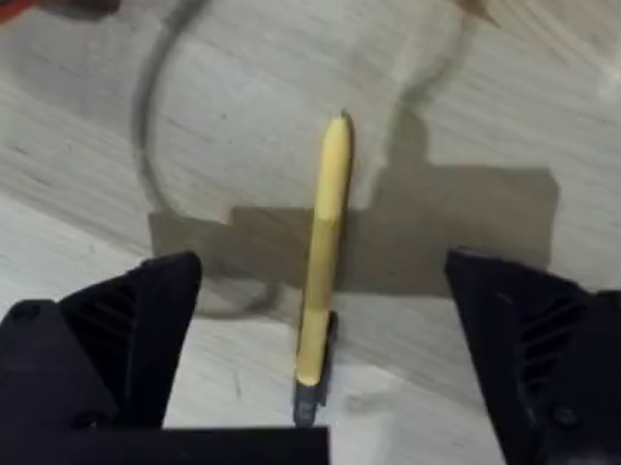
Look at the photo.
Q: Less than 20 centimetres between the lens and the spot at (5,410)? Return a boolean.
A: true
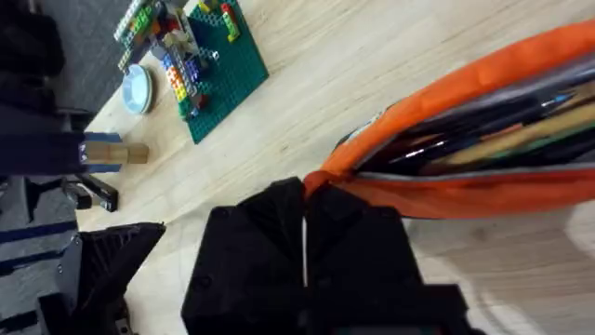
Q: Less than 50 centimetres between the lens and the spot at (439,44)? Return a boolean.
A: true
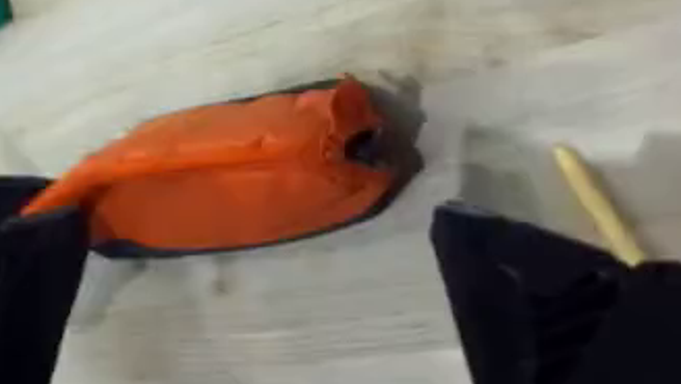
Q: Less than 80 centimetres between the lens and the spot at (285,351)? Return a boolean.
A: true
